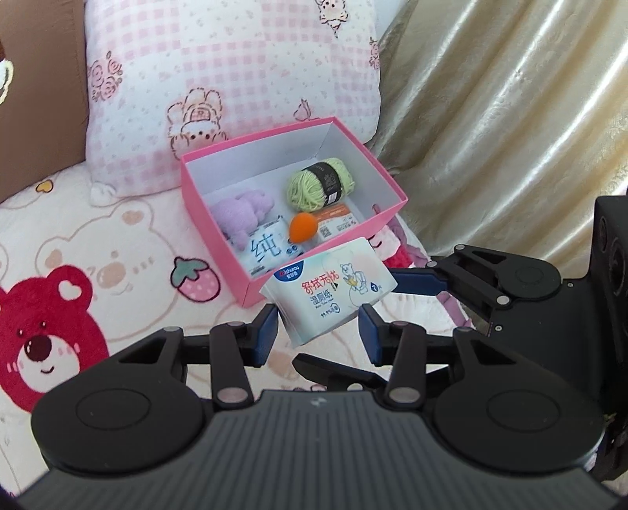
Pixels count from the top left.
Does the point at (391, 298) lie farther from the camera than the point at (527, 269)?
Yes
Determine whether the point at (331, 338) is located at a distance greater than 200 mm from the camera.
Yes
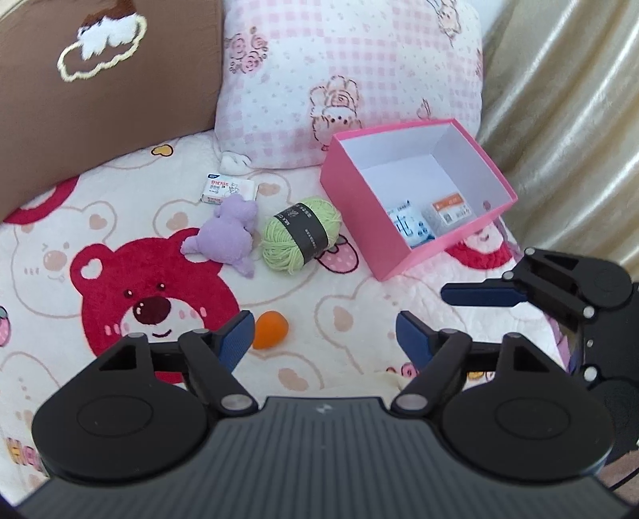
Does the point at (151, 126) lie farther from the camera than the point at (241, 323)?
Yes
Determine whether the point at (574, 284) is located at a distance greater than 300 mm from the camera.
No
